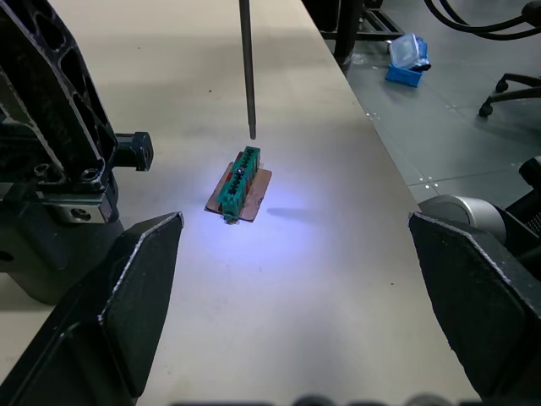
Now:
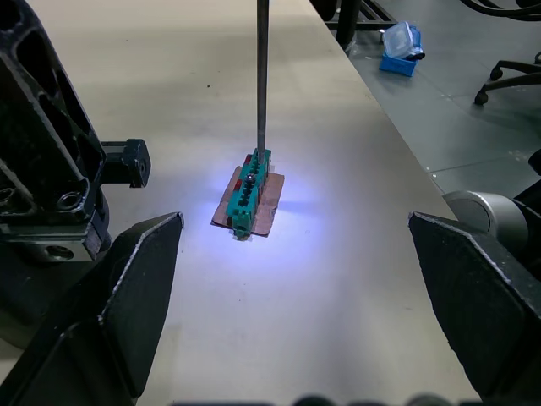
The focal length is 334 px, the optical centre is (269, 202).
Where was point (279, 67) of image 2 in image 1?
[274, 73]
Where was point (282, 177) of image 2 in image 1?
[270, 172]
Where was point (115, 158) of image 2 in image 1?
[125, 146]
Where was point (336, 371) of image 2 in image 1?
[301, 332]
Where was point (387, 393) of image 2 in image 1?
[342, 351]
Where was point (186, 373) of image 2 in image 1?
[175, 327]
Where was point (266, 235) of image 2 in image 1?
[252, 220]
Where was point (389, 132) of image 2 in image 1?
[370, 136]
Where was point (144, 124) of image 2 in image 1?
[150, 123]
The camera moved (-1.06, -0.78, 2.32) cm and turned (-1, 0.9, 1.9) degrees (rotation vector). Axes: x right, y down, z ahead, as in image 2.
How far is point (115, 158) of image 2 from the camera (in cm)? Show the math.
In image 1: (125, 146)
Lens distortion: small
With the camera's turn undone = (125, 146) rotated by (1, -0.9, -1.9) degrees = (116, 145)
Disparity in y = 145 − 158 = -13 px
Pixels from centre = 145 − 202 = -57 px
Depth = (focal length × move down − pixels from centre × move ahead) ÷ disparity = (334 × (-0.78) − (-57) × 2.32) ÷ (-13) = (-260.52 − (-132.24)) ÷ (-13) = -128.28 ÷ (-13) = 9.9 cm
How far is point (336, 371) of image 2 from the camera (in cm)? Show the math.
In image 1: (301, 332)
Lens distortion: small
With the camera's turn undone = (301, 332) rotated by (1, -0.9, -1.9) degrees = (300, 324)
Disparity in y = 324 − 371 = -47 px
Pixels from centre = 324 − 202 = 122 px
Depth = (focal length × move down − pixels from centre × move ahead) ÷ disparity = (334 × (-0.78) − 122 × 2.32) ÷ (-47) = (-260.52 − 283.04) ÷ (-47) = -543.56 ÷ (-47) = 11.6 cm
